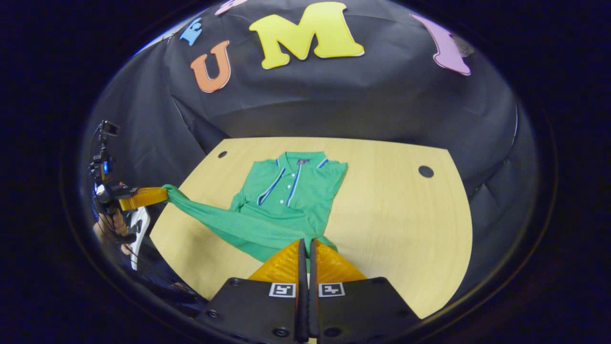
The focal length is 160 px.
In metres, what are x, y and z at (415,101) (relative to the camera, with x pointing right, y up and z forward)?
(0.340, 0.267, 0.330)

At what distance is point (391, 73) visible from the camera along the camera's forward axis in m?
0.291

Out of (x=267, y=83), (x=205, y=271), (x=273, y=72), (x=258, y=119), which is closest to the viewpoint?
(x=205, y=271)

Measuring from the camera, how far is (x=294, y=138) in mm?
650

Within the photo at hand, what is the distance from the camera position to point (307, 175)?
1.502ft

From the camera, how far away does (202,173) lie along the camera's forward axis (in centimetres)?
60.5

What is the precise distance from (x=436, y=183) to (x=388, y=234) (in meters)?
0.246

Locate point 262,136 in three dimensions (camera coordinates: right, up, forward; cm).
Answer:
(-21.6, 21.9, 70.6)

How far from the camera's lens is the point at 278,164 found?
528 millimetres

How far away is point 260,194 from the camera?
1.410 ft

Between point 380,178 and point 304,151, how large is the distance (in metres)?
0.296

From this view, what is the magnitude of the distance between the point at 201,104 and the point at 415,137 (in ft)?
3.358

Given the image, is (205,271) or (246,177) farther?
(246,177)

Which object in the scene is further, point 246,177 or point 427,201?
point 246,177

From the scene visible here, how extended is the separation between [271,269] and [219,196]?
0.473m

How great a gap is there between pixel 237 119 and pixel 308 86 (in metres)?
0.398

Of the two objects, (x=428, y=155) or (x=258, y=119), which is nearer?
(x=428, y=155)

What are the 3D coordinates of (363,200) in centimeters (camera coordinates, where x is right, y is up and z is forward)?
(14.3, -6.9, 36.3)

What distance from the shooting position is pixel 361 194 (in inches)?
14.85

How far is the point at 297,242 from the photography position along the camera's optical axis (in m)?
0.130

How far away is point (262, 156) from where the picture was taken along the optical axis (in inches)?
23.30

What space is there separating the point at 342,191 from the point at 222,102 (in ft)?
2.249

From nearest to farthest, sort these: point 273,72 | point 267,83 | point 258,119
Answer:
point 273,72 < point 267,83 < point 258,119
